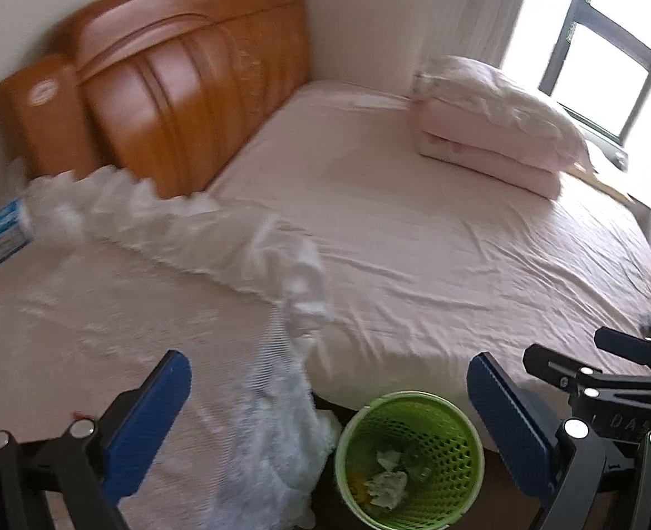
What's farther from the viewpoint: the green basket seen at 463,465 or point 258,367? green basket seen at 463,465
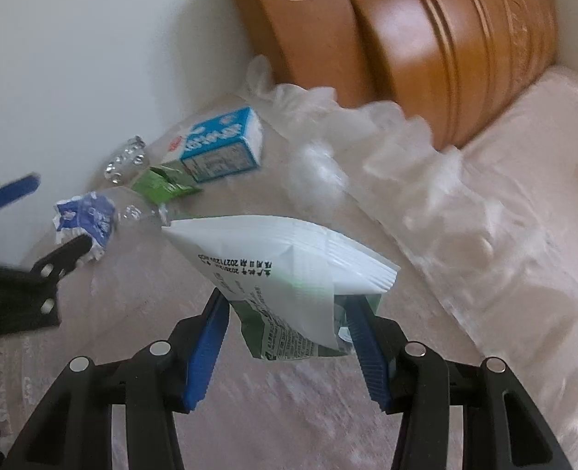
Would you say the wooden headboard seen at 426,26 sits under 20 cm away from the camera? no
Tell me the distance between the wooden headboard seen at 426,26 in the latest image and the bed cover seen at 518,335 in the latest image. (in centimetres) 48.8
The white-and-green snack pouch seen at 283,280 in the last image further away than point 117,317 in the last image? no
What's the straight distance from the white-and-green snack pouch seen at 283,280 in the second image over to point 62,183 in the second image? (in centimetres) 49.6
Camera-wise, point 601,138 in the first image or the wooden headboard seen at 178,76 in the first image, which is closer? wooden headboard seen at 178,76 in the first image
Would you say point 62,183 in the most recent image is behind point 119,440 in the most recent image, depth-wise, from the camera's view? yes
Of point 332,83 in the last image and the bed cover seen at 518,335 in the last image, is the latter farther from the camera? no
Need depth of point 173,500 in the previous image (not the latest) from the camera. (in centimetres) 19.6
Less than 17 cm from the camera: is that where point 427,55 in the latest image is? no
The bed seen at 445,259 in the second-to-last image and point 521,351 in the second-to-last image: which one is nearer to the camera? point 521,351 in the second-to-last image
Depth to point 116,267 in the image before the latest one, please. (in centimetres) 32.6
